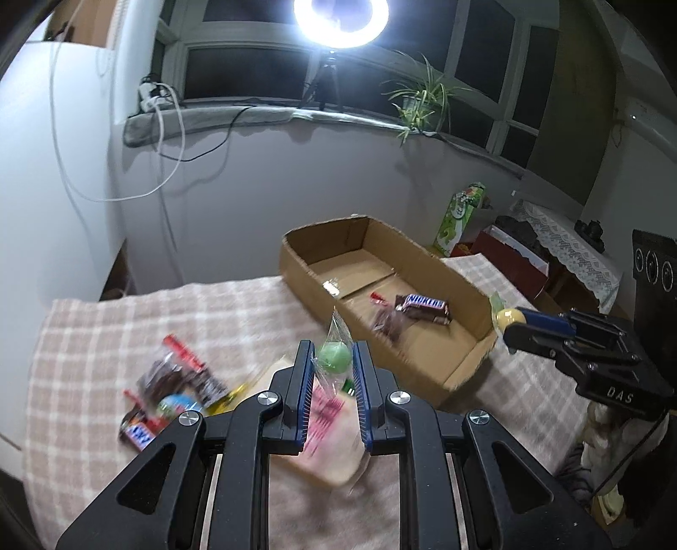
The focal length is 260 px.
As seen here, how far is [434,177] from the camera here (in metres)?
0.791

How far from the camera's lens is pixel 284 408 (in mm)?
75

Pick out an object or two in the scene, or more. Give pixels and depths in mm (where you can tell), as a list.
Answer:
- cardboard box [427,270]: 343 mm
- chocolate bar [423,308]: 305 mm
- green candy [334,356]
- bread bag [326,412]: 181 mm

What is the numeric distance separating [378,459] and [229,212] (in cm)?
63.9

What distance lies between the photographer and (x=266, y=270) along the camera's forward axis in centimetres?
78.9

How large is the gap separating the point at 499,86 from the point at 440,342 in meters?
2.199

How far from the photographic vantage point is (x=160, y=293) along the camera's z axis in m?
0.270

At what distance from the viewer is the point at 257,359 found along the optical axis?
23.9 cm

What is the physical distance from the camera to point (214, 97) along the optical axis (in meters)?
0.947

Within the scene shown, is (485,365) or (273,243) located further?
(273,243)

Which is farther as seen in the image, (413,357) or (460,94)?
(460,94)

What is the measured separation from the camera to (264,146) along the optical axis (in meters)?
0.554

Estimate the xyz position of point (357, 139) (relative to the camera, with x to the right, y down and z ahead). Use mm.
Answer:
(63, -380, 625)

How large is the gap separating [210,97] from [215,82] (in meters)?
0.088

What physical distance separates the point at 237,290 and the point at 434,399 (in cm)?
24.9

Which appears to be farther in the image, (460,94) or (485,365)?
(460,94)

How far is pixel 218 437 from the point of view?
0.060 m

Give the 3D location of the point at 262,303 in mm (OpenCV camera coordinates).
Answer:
(-83, 27, 297)
